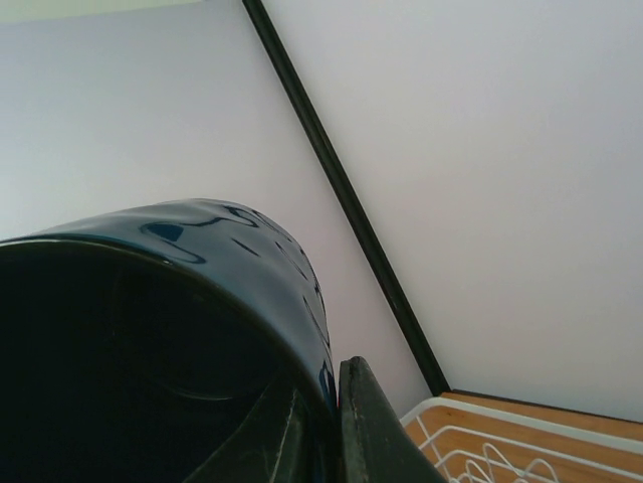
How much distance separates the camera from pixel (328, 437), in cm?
7.0 cm

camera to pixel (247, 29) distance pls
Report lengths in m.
0.842 m

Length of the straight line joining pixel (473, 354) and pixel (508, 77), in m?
0.463 m

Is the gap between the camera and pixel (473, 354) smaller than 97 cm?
yep

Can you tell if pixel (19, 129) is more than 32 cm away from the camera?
yep

